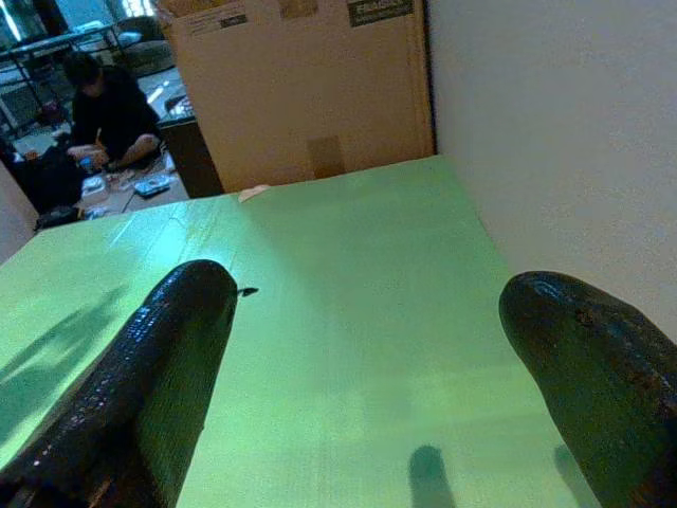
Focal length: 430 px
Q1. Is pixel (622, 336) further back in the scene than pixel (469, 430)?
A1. nope

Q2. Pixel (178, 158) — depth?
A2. 101.0 cm

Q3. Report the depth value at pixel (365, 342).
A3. 33.5 cm

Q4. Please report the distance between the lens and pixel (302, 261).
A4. 45.2 cm

